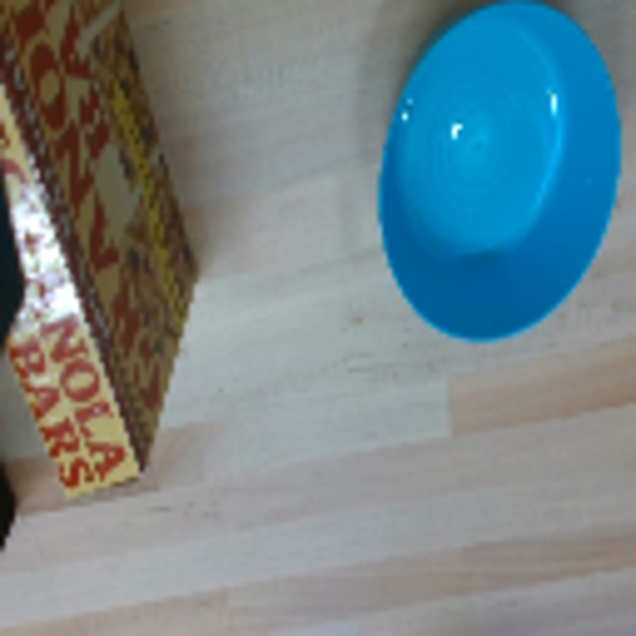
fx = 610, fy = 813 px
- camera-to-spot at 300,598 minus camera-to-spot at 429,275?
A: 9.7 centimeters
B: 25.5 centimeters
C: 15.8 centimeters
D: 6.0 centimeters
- A
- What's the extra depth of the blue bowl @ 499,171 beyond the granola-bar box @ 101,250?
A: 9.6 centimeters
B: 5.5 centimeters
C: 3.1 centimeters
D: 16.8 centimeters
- A
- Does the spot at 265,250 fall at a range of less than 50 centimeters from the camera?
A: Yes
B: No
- A
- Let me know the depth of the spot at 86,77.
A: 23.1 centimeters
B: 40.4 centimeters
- A
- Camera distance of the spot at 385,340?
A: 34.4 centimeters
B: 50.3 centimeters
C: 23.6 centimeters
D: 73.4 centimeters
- A
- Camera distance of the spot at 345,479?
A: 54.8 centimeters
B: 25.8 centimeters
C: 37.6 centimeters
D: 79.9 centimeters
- C
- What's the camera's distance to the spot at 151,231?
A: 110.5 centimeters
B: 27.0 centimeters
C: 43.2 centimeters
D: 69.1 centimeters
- B
